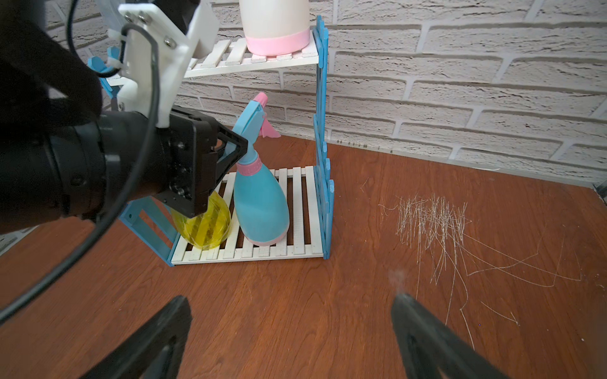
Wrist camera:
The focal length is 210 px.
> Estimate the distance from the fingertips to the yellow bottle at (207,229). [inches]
About 12.5 inches
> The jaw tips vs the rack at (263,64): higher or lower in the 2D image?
Lower
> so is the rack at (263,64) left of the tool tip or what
Yes
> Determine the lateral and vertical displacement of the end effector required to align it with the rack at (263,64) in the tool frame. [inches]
Left 1.6 inches and up 3.8 inches
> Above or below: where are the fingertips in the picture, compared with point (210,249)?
Below
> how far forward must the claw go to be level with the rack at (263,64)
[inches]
About 9.7 inches
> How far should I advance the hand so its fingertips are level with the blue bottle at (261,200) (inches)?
About 7.8 inches
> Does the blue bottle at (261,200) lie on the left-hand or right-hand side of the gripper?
Left
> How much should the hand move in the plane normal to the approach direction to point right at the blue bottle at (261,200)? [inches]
Left 1.9 inches and down 2.5 inches
